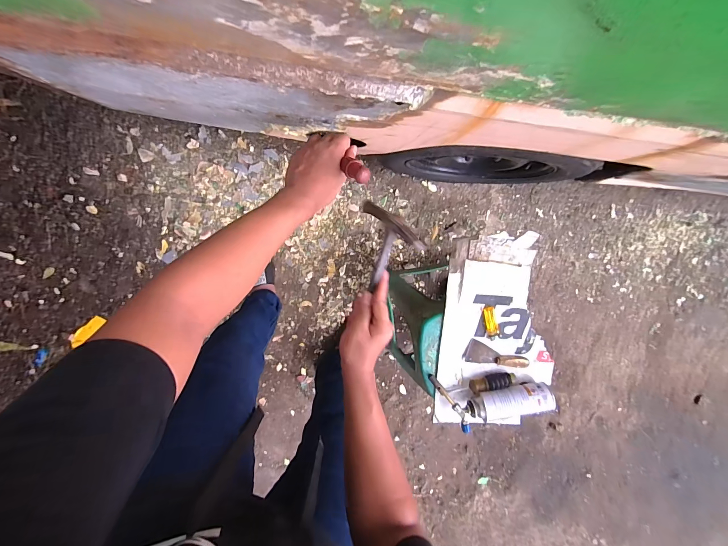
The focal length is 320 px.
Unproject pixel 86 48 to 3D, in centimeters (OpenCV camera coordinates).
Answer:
(-27.2, -22.0, 30.9)

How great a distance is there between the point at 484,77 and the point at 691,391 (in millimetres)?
1771

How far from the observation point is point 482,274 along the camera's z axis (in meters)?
0.709

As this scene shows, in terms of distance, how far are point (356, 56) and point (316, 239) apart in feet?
2.733

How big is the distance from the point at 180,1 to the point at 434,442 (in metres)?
1.450

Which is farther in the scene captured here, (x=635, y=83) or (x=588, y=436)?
(x=588, y=436)

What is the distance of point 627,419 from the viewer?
1320 mm

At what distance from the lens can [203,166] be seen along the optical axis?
102.1cm

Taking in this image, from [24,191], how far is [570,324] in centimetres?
194.2

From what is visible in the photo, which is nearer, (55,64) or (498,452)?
(55,64)

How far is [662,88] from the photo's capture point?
24.07 inches

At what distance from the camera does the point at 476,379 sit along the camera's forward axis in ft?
2.478

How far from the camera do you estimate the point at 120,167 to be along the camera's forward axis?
99.1 centimetres

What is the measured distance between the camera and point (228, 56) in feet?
1.013

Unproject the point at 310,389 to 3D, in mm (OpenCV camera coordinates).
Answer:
(-199, 432, 1175)

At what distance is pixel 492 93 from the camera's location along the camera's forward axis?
0.326m

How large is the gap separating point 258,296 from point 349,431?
2.053 feet

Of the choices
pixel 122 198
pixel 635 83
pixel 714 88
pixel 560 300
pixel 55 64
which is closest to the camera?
pixel 55 64

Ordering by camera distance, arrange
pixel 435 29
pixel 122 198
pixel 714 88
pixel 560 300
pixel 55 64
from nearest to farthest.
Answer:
pixel 435 29 → pixel 55 64 → pixel 714 88 → pixel 122 198 → pixel 560 300

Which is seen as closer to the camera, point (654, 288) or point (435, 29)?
point (435, 29)

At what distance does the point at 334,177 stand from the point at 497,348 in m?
0.558

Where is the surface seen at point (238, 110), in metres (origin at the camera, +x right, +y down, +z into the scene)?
(-0.185, -0.240, 0.466)

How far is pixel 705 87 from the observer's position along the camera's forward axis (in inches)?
22.33
